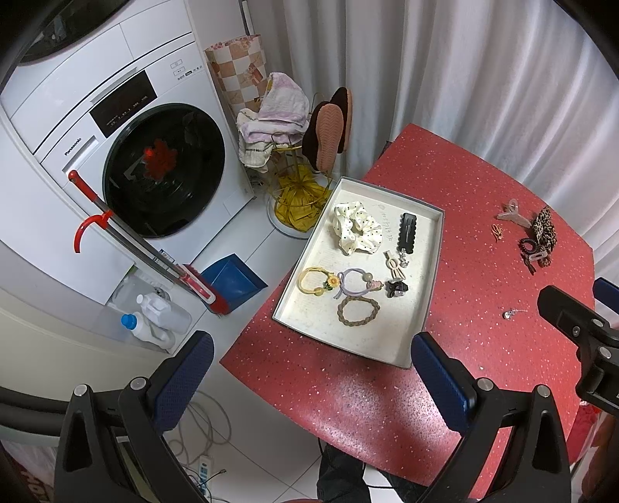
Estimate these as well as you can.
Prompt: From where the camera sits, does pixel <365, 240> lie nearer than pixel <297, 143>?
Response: yes

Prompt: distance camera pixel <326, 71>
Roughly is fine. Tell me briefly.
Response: Roughly 640 mm.

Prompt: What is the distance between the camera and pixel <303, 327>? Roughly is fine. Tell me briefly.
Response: About 358 mm.

